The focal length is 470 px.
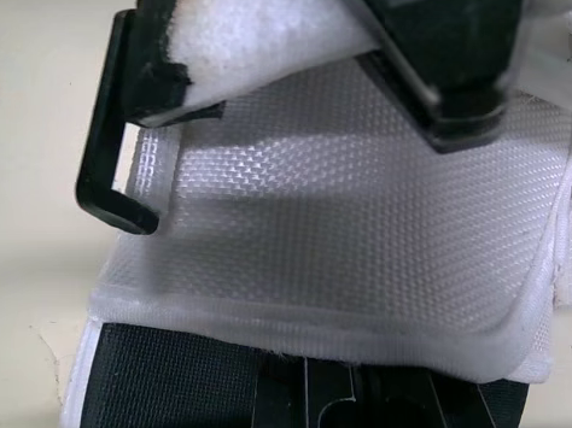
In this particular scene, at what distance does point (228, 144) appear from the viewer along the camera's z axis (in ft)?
0.257

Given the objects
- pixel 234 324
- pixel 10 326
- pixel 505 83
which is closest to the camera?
pixel 505 83

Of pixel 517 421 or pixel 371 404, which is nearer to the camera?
pixel 371 404

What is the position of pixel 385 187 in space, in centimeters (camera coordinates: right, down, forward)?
(1.6, -0.4, 7.6)

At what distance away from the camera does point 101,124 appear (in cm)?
6.8

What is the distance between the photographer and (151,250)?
8.2cm

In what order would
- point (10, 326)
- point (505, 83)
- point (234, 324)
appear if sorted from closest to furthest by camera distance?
point (505, 83)
point (234, 324)
point (10, 326)

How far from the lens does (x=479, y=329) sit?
7.1cm

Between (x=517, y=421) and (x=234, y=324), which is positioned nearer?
(x=234, y=324)

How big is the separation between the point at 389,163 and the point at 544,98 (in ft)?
0.129

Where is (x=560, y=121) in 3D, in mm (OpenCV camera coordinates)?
(56, -19, 93)

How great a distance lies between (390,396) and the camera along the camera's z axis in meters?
0.064

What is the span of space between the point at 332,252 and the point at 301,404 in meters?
0.023

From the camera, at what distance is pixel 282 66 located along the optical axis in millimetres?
59

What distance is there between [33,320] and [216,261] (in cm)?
5.4

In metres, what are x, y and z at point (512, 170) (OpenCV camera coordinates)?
(0.042, -0.008, 0.085)

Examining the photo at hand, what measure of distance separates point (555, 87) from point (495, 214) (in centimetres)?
3.2

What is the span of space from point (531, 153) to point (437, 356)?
0.045 metres

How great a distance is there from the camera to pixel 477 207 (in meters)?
0.079

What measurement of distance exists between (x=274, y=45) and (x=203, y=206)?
3.1 centimetres

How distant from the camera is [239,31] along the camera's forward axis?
5.8cm

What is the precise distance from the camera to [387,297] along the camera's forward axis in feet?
0.232
